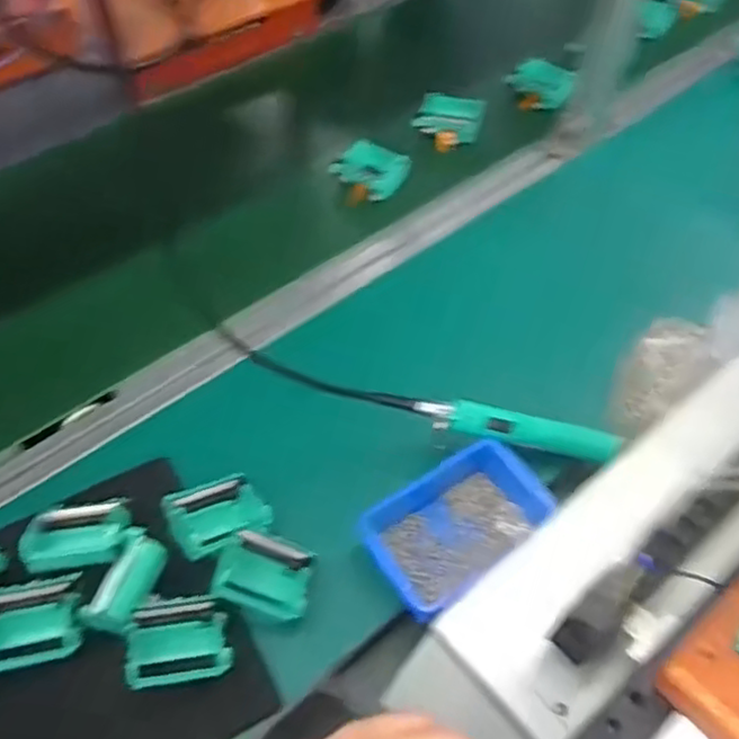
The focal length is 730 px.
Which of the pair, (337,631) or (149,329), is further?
(149,329)

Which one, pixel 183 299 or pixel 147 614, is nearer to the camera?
pixel 147 614

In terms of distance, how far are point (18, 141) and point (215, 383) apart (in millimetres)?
501

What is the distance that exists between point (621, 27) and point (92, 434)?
0.77m

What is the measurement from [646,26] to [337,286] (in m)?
0.71

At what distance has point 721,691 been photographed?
358 mm

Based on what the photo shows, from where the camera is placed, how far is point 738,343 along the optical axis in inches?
23.45

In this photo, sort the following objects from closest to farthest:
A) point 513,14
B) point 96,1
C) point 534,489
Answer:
point 534,489, point 96,1, point 513,14

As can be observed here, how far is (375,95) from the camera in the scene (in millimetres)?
1398

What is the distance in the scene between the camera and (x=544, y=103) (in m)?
0.97

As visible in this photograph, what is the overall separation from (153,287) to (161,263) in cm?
3.8

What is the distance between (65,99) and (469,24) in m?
0.77

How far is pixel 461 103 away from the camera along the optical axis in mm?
988

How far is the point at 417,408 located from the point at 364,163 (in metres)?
0.41

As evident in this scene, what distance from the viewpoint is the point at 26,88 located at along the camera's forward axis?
952 millimetres

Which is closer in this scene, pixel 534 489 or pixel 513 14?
pixel 534 489

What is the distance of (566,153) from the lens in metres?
0.97

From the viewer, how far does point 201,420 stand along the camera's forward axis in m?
0.74

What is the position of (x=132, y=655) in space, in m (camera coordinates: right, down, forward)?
(-0.168, 0.202, 0.515)

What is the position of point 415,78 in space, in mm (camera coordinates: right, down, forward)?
(88, -562, 1404)

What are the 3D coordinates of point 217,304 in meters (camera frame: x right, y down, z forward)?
(-0.229, -0.098, 1.103)

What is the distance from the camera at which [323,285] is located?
2.712 ft

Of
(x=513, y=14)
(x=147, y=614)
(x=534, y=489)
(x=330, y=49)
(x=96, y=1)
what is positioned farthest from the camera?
(x=513, y=14)
